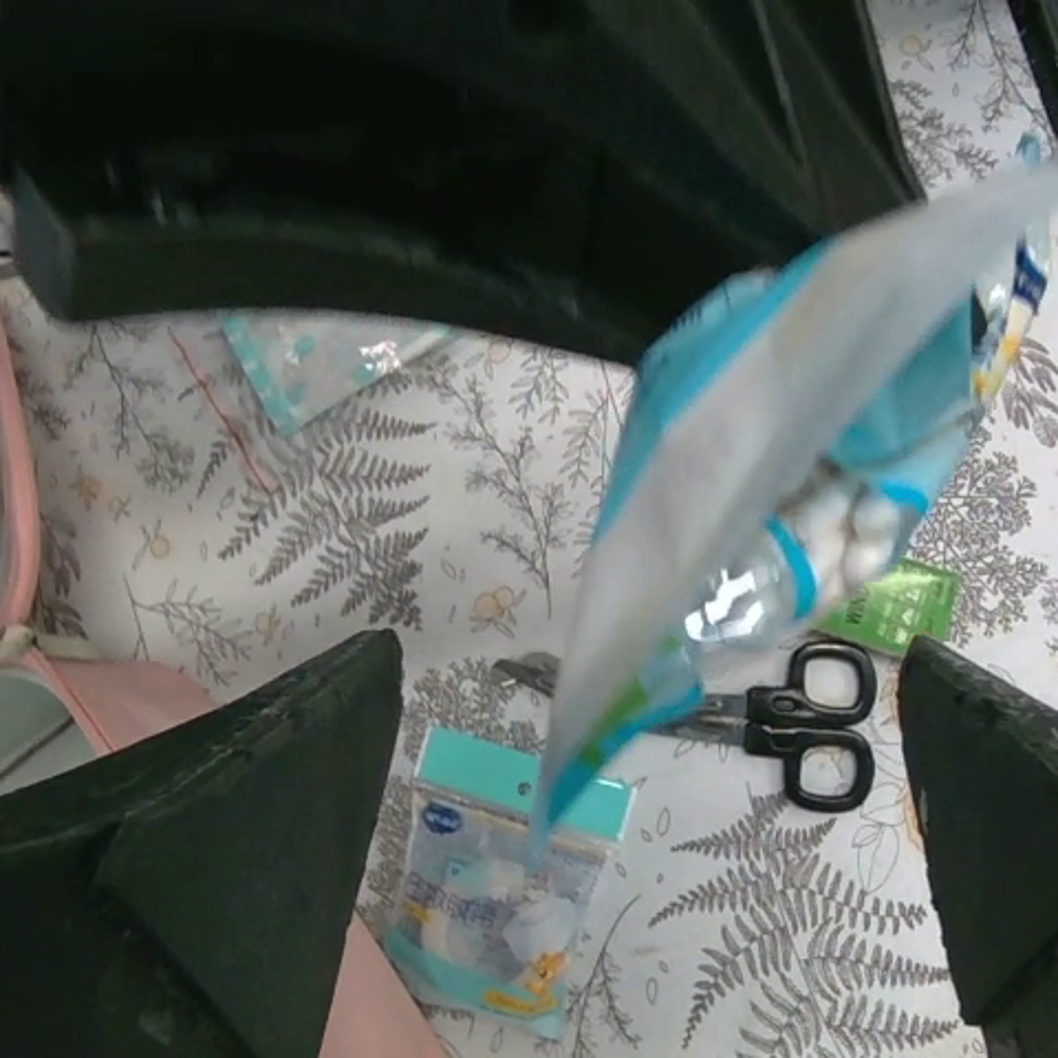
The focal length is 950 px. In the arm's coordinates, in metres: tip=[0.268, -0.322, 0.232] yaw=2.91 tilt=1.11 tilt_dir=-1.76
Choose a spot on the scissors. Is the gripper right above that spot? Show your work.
Scissors: at (772, 721)
Spot straight below the gripper: (643, 658)
Gap right in the picture ≈ 0.027 m
Gap up in the picture ≈ -0.002 m
Picture right, in the arm's axes = (cos(yaw), sin(yaw)) = (cos(2.91), sin(2.91)) = (-0.973, 0.230)
Picture up, in the arm's axes = (-sin(yaw), cos(yaw)) = (-0.230, -0.973)
Move = gap right × picture right + gap up × picture up = 0.027 × (-0.973, 0.230) + (-0.002) × (-0.230, -0.973) = (-0.026, 0.008) m
Target = tip + move = (0.268, -0.322) + (-0.026, 0.008) = (0.242, -0.314) m
Distance to move = √((-0.026)² + 0.008²) = 0.027 m
Lined up (within 0.02 m)? 0.027 ≥ 0.02, so no
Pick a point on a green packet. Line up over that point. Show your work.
Green packet: at (895, 611)
Spot straight below the gripper: (643, 658)
Gap right in the picture ≈ 0.071 m
Gap up in the picture ≈ 0.037 m
Picture right, in the arm's axes = (cos(yaw), sin(yaw)) = (cos(2.91), sin(2.91)) = (-0.973, 0.230)
Picture up, in the arm's axes = (-sin(yaw), cos(yaw)) = (-0.230, -0.973)
Move = gap right × picture right + gap up × picture up = 0.071 × (-0.973, 0.230) + 0.037 × (-0.230, -0.973) = (-0.078, -0.020) m
Target = tip + move = (0.268, -0.322) + (-0.078, -0.020) = (0.190, -0.342) m
Distance to move = √((-0.078)² + (-0.020)²) = 0.081 m
Lined up to begin with (within 0.02 m)? 0.081 ≥ 0.02, so no
